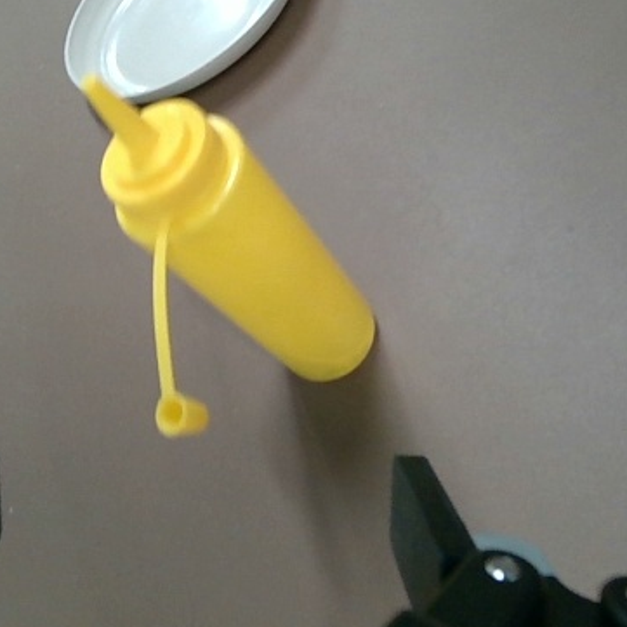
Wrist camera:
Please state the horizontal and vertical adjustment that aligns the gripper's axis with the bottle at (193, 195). Left: 0.4 centimetres, then up: 6.4 centimetres.
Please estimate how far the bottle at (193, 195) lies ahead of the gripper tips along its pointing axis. About 3.8 centimetres.
